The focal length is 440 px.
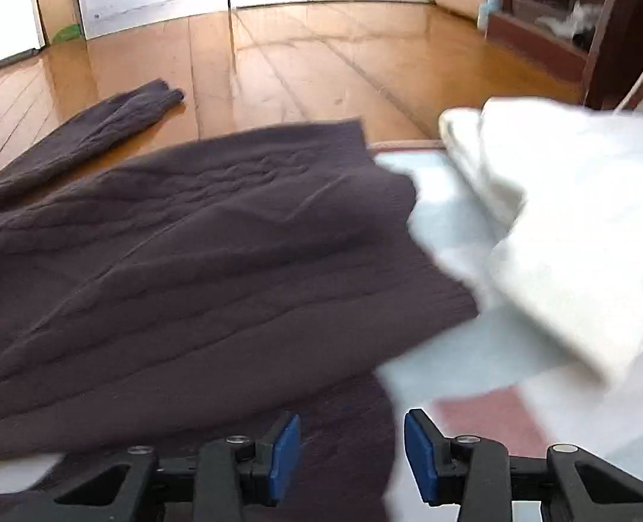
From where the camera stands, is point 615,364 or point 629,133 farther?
point 629,133

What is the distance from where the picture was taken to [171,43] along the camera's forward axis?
2.907 ft

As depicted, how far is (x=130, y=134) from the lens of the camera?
1.728 ft

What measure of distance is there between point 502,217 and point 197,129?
37.8cm

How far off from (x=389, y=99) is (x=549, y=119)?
260 millimetres

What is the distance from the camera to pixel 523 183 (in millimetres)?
331

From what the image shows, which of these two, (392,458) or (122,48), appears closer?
(392,458)

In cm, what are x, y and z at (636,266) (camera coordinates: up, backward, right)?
(0.4, -25.3, 21.6)

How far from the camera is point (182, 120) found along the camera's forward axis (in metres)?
0.557

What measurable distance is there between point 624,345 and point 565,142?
0.219 metres

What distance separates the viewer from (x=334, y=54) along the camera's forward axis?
2.497ft

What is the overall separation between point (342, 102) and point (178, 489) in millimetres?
577

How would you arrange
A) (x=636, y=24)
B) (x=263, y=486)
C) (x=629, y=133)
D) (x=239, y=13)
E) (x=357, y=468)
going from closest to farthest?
(x=263, y=486), (x=357, y=468), (x=629, y=133), (x=636, y=24), (x=239, y=13)

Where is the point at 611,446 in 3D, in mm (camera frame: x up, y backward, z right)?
(-112, -221, 184)

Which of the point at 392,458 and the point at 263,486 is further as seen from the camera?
the point at 392,458

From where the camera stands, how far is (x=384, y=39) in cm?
86.1

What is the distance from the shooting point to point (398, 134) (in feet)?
1.699

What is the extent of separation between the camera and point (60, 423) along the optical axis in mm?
212

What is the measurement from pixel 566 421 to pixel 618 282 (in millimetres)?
98

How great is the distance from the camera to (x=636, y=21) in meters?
0.494

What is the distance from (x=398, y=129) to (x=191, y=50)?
1.774 ft

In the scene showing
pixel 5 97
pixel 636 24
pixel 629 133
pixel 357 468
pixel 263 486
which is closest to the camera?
pixel 263 486

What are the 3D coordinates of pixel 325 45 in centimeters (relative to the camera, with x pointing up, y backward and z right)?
(43.0, -81.2, 0.1)
